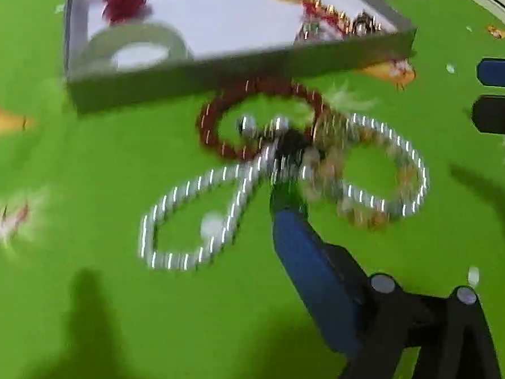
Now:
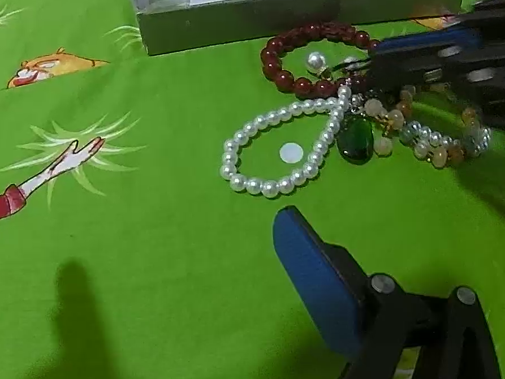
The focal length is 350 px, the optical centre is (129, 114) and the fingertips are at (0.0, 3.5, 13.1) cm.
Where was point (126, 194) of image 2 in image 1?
[49, 269]
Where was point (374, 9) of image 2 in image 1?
[314, 62]
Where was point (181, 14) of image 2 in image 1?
[108, 80]
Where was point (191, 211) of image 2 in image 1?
[109, 286]
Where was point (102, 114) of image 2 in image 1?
[30, 182]
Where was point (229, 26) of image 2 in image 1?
[161, 86]
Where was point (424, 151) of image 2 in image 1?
[345, 212]
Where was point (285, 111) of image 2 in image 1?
[213, 178]
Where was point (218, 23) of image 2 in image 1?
[148, 85]
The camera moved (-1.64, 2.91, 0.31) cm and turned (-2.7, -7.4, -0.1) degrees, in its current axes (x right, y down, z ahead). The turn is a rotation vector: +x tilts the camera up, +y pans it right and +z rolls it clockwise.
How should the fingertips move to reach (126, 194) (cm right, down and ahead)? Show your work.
Match in image 1: (49, 269)
Lens distortion: too large to triangulate
Depth ≈ 15.9 cm
Right of the camera = (x - centre x) · depth / focal length = (126 - 129) · 15.9 / 350 = -0.1 cm
Down from the camera = (y - centre y) · depth / focal length = (194 - 114) · 15.9 / 350 = 3.6 cm
From the fingertips = (right, down, depth) - fingertips = (-0.1, 3.6, 15.9) - (0.0, 3.5, 13.1) = (-0.1, 0.1, 2.8) cm
Is that point where the fingertips would close? no
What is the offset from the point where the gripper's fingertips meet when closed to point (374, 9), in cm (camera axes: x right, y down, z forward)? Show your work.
Match in image 1: (314, 62)
Lens distortion: too large to triangulate
Depth ≈ 19.8 cm
Right of the camera ≈ 17.6 cm
Down from the camera ≈ -7.6 cm
From the fingertips = (right, down, depth) - fingertips = (17.6, -7.6, 19.8) - (0.0, 3.5, 13.1) = (17.6, -11.1, 6.7) cm
Is that point where the fingertips would close? no
